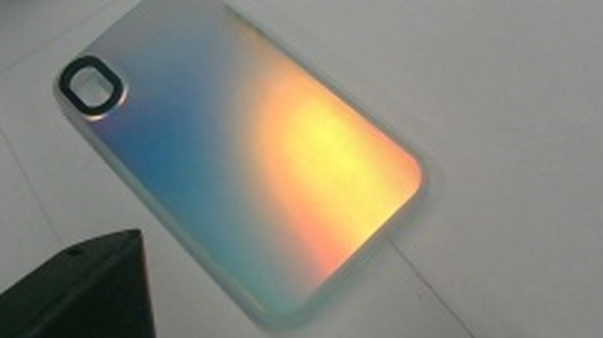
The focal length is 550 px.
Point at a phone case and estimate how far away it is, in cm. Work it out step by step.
Position in the image: (273, 177)
Edges: (160, 216), (305, 72)
Span in the image = sqrt((305 - 160)^2 + (216 - 72)^2) = 204 px
True span: about 7.6 cm
Distance = focal length * true span / span in the image = 550 * 7.6 / 204 = 20.5 cm
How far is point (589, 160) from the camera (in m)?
0.186
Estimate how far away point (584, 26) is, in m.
0.208
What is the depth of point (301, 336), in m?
0.174
